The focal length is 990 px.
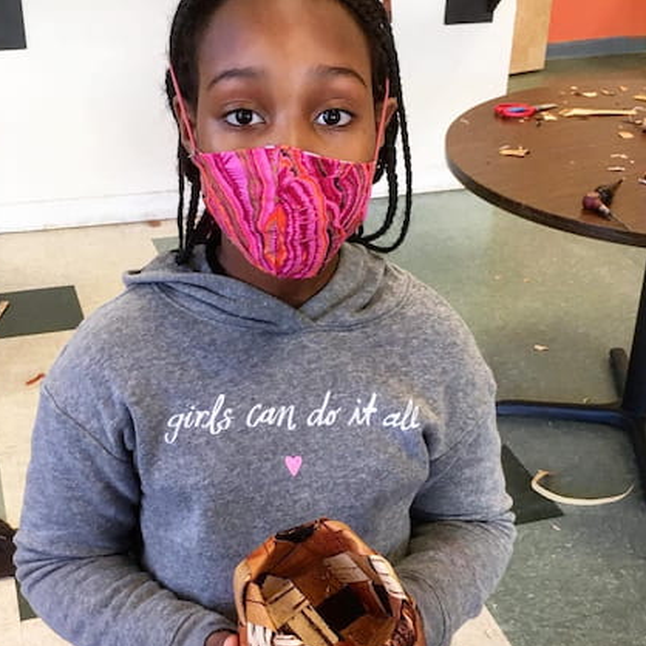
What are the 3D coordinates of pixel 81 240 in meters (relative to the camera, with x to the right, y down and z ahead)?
(-0.82, -0.28, 3.36)

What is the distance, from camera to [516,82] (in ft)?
16.8

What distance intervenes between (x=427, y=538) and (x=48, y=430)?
35cm

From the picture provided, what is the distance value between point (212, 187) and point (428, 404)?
25cm

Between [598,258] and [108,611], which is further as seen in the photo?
[598,258]

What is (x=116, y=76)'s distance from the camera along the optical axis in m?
3.29

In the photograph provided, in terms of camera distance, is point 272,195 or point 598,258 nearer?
point 272,195

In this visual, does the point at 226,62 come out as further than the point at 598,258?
No

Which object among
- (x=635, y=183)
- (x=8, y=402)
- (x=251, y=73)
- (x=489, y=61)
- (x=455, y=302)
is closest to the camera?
(x=251, y=73)

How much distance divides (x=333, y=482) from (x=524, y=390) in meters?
1.84

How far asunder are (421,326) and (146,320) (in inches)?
9.1

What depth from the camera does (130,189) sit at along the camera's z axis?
3483 mm

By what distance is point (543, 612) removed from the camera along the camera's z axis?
1851 mm

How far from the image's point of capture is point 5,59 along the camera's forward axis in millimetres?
3176

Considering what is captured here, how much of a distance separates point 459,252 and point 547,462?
118cm

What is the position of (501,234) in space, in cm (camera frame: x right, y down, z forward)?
(62, -31, 349)

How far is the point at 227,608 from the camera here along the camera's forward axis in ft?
2.66

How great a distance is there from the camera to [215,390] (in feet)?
2.53

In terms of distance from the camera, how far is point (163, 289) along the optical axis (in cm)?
81

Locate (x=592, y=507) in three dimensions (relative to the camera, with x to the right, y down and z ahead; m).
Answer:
(0.58, 0.40, 2.14)

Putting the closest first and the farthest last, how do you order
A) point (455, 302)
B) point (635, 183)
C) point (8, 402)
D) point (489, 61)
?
point (635, 183), point (8, 402), point (455, 302), point (489, 61)

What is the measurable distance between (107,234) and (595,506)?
1.98 metres

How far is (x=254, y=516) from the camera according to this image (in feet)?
2.57
